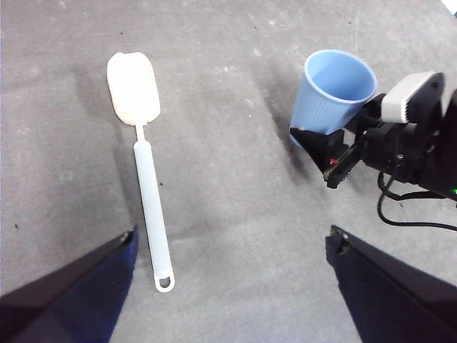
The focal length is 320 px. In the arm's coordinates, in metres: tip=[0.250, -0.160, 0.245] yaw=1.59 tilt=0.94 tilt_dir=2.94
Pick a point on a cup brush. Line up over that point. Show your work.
Cup brush: at (143, 164)
Going straight down, the gripper lands at: (164, 324)
Gap right in the image: about -0.044 m
Gap up in the image: about 0.155 m
Image right, in the arm's axes = (cos(yaw), sin(yaw)) = (cos(1.59), sin(1.59)) = (-0.019, 1.000)
Image up, in the arm's axes = (-sin(yaw), cos(yaw)) = (-1.000, -0.019)
Move = gap right * image right + gap up * image up = -0.044 * (-0.019, 1.000) + 0.155 * (-1.000, -0.019) = (-0.154, -0.047) m
Goal = tip + move = (0.250, -0.160) + (-0.154, -0.047) = (0.096, -0.207) m
Distance to move = sqrt((-0.154)^2 + (-0.047)^2) = 0.161 m
Lined up already (within 0.02 m)? 0.161 >= 0.02, so no
